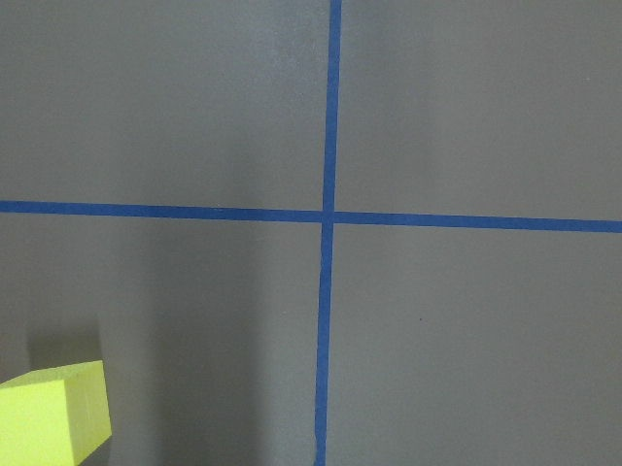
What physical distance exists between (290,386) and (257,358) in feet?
0.120

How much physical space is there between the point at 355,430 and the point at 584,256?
247mm

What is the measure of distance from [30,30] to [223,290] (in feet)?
0.919

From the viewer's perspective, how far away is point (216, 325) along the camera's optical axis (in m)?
0.379

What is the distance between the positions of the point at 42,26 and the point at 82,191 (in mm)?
148

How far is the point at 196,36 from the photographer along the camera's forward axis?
38.7 centimetres

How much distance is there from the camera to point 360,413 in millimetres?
378

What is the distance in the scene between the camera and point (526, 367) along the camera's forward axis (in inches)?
15.03

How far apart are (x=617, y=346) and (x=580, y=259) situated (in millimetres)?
81

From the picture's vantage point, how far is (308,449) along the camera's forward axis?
0.376 meters

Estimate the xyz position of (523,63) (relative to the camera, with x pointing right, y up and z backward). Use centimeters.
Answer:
(18.5, 14.7, -39.0)

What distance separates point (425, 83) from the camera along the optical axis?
0.388 metres

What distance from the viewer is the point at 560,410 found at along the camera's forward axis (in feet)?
1.250

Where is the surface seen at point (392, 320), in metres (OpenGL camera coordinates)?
(0.069, -0.076, -0.381)

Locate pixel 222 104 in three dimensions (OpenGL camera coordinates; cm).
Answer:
(-7.7, 10.9, -38.5)

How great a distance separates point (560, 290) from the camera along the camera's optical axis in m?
0.384

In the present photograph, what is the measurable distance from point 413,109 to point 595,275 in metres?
0.212

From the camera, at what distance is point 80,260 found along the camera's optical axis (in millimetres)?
379
